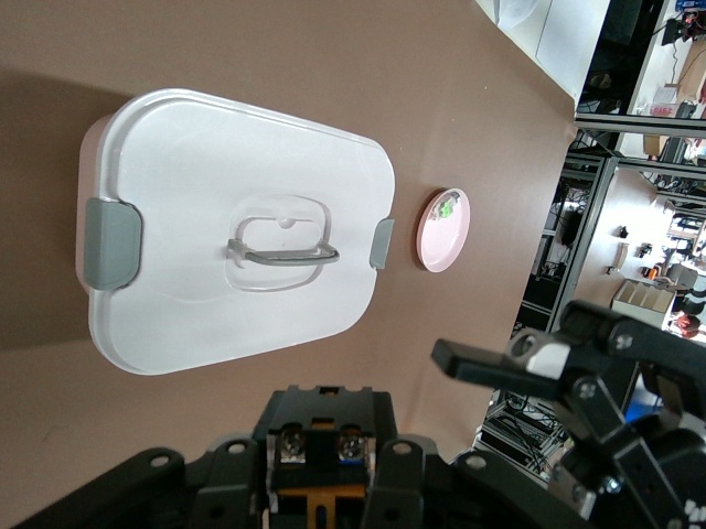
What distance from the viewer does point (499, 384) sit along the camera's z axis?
0.222 metres

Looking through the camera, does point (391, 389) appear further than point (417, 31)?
Yes

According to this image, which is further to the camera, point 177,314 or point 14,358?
point 14,358

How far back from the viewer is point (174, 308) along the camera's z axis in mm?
355

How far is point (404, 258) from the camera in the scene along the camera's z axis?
0.858 meters

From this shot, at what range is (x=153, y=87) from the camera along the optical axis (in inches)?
17.10

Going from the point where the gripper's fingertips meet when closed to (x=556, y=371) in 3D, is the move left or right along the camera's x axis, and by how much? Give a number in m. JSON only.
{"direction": "right", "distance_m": 0.112}

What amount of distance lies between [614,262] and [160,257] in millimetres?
2579

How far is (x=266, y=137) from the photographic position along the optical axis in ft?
1.216

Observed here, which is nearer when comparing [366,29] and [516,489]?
[516,489]

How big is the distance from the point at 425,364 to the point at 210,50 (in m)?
0.834

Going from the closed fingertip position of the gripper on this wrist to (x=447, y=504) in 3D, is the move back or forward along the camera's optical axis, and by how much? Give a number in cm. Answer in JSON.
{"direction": "back", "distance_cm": 5.8}

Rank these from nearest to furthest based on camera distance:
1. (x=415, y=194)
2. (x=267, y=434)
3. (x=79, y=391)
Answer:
1. (x=267, y=434)
2. (x=79, y=391)
3. (x=415, y=194)

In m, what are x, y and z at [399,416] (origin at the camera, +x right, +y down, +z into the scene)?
(0.106, 0.359, 1.044)

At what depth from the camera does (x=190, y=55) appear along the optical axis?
45.1cm

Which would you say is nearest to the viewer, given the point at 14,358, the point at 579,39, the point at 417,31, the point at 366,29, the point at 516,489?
the point at 516,489

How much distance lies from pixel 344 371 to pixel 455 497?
0.732 metres

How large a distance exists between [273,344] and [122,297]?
0.557 ft

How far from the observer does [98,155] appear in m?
0.293

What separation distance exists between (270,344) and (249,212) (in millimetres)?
148

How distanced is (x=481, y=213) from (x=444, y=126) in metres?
0.294

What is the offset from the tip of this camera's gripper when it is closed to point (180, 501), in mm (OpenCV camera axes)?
(-34, -4, -58)

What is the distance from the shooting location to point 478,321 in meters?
1.224

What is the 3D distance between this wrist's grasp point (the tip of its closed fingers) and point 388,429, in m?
0.041

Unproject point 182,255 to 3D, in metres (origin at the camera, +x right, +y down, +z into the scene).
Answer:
(-0.141, -0.012, 0.347)

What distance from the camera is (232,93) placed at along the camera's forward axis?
496mm

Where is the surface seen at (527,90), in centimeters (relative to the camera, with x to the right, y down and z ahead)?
(41.7, -43.5, 103.5)
